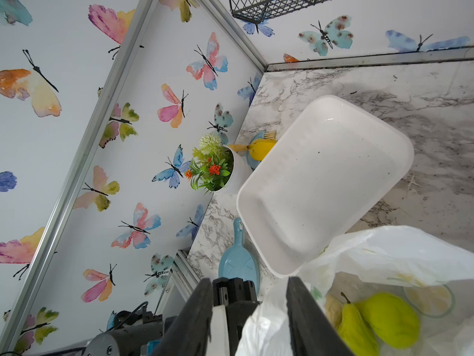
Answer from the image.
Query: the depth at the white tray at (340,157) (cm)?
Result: 46.3 centimeters
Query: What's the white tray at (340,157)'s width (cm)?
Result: 24.2 centimeters
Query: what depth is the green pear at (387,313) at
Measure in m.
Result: 0.299 meters
